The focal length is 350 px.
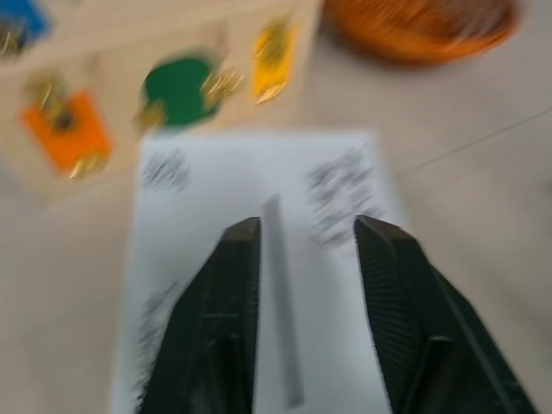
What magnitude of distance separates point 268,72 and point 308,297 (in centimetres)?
24.9

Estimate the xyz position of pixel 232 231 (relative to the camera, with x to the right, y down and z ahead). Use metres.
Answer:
(-0.012, 0.007, 0.093)

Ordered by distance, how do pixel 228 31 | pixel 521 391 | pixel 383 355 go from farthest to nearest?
pixel 228 31 > pixel 383 355 > pixel 521 391

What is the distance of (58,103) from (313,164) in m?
0.186

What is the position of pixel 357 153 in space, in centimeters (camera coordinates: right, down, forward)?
(4.1, -2.7, 17.5)

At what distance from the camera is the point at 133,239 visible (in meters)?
0.146

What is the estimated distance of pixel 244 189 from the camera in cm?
15.9

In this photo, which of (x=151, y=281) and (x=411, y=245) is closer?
(x=411, y=245)

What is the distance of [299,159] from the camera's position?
0.170 meters

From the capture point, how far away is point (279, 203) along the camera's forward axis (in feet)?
0.514

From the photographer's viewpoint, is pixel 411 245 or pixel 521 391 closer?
pixel 521 391

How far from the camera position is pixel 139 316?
132mm

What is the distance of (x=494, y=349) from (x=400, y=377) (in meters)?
0.018

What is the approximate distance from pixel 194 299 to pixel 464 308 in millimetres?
54

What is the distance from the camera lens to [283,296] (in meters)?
0.136

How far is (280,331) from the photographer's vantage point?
0.426 ft

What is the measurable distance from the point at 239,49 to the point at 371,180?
182mm

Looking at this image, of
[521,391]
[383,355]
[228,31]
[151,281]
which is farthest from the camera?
[228,31]

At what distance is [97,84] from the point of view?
0.786 ft

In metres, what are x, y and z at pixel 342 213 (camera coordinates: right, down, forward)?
(0.030, 0.003, 0.158)

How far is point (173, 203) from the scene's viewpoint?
0.154 m

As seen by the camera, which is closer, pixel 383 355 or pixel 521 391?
pixel 521 391

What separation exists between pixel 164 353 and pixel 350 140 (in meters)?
0.144
